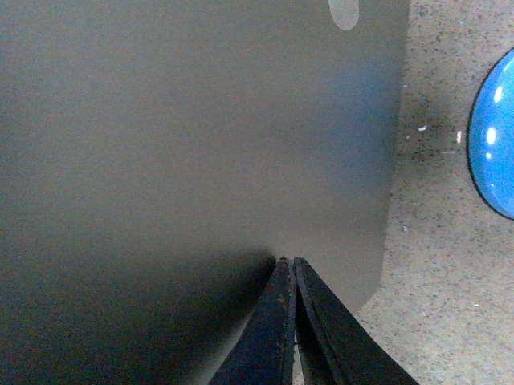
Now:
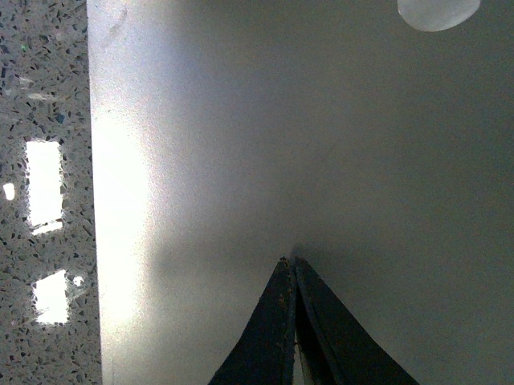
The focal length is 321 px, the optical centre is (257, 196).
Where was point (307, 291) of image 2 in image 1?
on the gripper
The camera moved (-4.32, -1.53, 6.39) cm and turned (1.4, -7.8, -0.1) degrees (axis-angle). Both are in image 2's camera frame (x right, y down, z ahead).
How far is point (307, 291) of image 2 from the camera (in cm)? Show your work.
Same point in image 1: it moves with the camera, so can't triangulate
Estimated depth ≈ 8.0 cm
